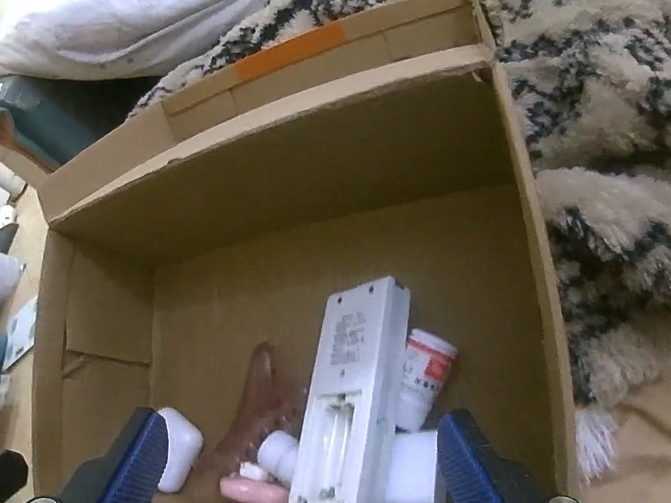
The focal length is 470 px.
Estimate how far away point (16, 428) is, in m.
1.273
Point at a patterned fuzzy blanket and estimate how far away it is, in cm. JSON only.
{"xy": [648, 77], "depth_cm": 16.8}
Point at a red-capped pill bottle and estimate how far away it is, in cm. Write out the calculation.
Pixel: (426, 374)
Opposite edges: (398, 430), (436, 335)
Apparent size = √((436 − 398)² + (430 − 335)²) = 102 px
Real size ≈ 5.1 cm
Distance from the camera = focal length × real size / apparent size = 470 × 5.1 / 102 = 23.5 cm
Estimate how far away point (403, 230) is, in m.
0.265
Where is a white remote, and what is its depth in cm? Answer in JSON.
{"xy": [355, 400], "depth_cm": 21.5}
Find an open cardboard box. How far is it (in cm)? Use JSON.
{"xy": [280, 197], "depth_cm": 26.2}
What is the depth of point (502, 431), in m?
0.211
